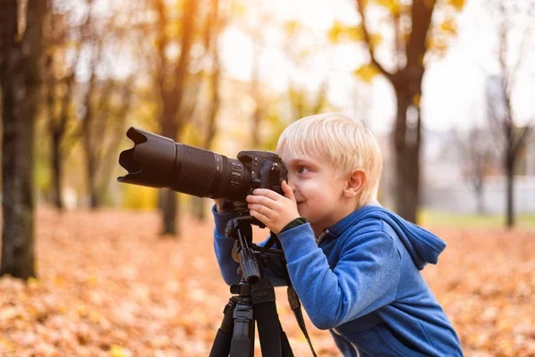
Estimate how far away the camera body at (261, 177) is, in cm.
171.4
